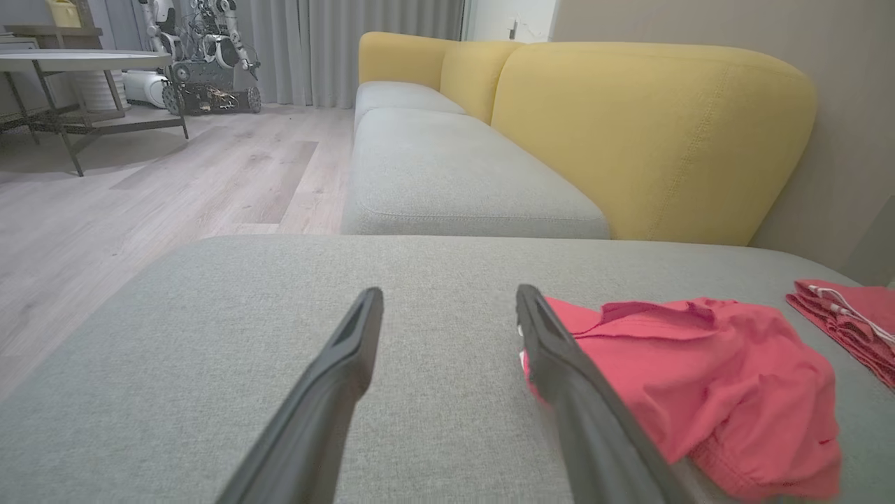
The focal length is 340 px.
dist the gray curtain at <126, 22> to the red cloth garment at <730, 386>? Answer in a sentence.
A straight line from the gray curtain at <126, 22> to the red cloth garment at <730, 386> would be 4281mm long.

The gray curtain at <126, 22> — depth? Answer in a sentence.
The camera depth at the gray curtain at <126, 22> is 2627mm.

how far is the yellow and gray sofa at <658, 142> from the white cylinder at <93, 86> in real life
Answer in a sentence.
Measured in 3D, the distance from the white cylinder at <93, 86> to the yellow and gray sofa at <658, 142> is 3406mm.

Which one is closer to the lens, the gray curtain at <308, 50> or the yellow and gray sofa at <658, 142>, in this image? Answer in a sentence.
In the comparison between the gray curtain at <308, 50> and the yellow and gray sofa at <658, 142>, the closer to the camera is the yellow and gray sofa.

